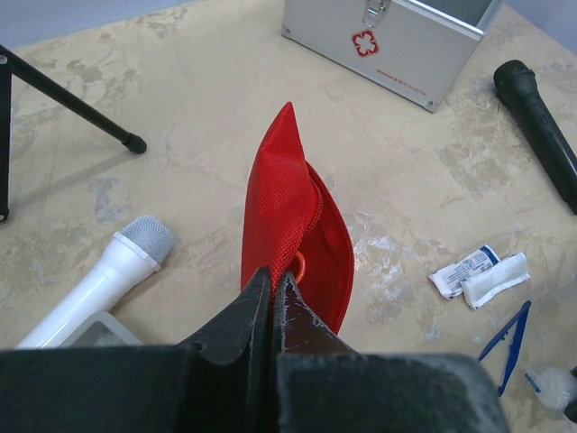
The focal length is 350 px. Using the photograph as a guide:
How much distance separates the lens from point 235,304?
10.3cm

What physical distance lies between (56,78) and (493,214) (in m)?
0.554

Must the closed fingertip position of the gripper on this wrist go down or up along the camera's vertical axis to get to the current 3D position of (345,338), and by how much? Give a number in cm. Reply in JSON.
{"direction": "down", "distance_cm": 8.7}

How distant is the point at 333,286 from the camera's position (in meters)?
0.196

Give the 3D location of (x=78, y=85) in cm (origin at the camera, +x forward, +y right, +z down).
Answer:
(42.5, -26.3, -16.4)

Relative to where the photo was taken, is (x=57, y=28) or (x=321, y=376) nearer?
(x=321, y=376)

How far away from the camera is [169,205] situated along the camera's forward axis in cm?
36.6

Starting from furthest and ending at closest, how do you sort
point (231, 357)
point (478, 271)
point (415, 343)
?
point (478, 271) > point (415, 343) > point (231, 357)

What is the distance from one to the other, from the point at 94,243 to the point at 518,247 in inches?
17.91

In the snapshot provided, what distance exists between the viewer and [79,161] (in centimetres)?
37.7

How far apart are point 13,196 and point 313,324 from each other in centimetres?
39.0

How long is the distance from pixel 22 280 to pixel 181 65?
0.313 meters

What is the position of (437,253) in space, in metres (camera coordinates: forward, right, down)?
(0.381, 0.156, 0.037)

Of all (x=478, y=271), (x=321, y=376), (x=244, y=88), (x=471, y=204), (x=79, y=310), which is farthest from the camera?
(x=244, y=88)

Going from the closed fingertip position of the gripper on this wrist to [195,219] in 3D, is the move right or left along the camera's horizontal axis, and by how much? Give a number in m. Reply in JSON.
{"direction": "left", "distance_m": 0.094}

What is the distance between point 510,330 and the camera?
1.148 feet

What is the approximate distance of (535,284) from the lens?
0.378 meters

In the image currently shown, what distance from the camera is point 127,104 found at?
16.58 inches

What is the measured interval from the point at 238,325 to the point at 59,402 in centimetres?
5.9

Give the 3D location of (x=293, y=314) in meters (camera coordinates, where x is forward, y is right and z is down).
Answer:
(0.095, 0.000, 0.026)

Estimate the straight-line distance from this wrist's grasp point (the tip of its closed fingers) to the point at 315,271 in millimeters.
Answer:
63

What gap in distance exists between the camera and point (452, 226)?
1.309 feet

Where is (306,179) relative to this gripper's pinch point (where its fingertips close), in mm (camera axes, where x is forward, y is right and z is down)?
(11, 14, -42)

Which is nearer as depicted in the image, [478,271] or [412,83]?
[478,271]

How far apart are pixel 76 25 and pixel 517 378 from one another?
672 millimetres

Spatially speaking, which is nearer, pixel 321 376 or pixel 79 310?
pixel 321 376

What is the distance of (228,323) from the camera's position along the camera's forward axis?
9.0cm
